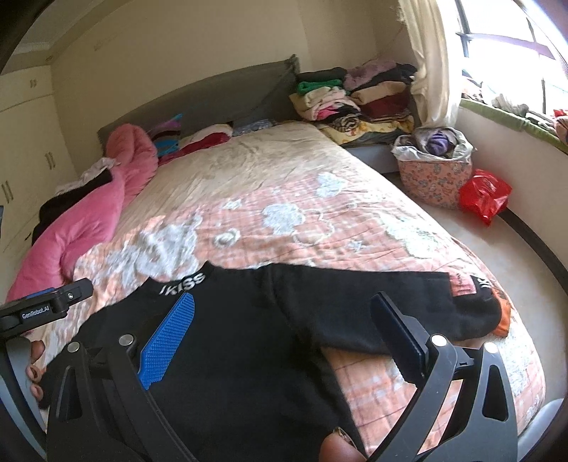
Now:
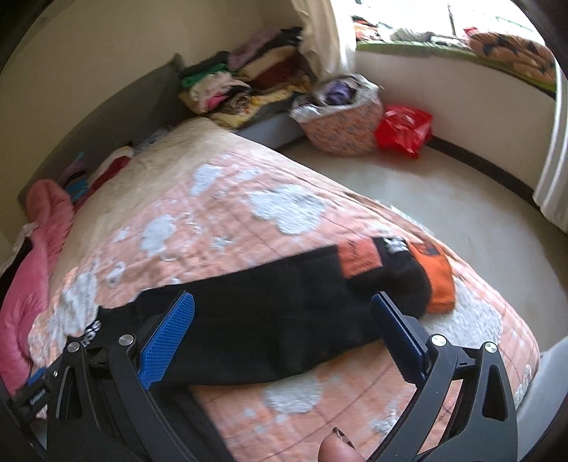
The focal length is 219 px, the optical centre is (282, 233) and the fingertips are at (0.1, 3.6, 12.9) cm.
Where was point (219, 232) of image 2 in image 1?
[354, 236]
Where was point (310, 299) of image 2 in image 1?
[429, 304]
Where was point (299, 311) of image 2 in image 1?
[421, 310]
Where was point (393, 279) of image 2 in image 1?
[482, 304]
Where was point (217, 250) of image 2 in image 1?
[353, 250]
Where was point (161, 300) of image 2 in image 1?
[298, 276]
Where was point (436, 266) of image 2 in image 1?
[504, 305]
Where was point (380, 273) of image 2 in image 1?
[475, 298]
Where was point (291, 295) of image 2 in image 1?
[418, 298]
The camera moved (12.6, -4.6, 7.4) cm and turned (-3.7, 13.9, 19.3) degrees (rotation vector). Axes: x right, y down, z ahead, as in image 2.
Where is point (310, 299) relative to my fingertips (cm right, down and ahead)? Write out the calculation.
In image 1: (429, 304)
Lens distortion: too large to triangulate
Estimated depth ≈ 20.1 cm
Right of the camera ≈ 2.7 cm
Down from the camera ≈ 6.3 cm
From the fingertips = (right, down, depth) - fingertips = (2.7, 6.3, 20.1) - (0.1, 3.6, 12.9) = (2.6, 2.7, 7.2) cm
Is that point where the fingertips would close? no
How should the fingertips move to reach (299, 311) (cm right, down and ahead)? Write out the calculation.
In image 1: (421, 310)
Lens distortion: too large to triangulate
Estimated depth ≈ 19.6 cm
Right of the camera ≈ 1.6 cm
Down from the camera ≈ 7.4 cm
From the fingertips = (right, down, depth) - fingertips = (1.6, 7.4, 19.6) - (0.1, 3.6, 12.9) = (1.5, 3.8, 6.7) cm
Is that point where the fingertips would close? no
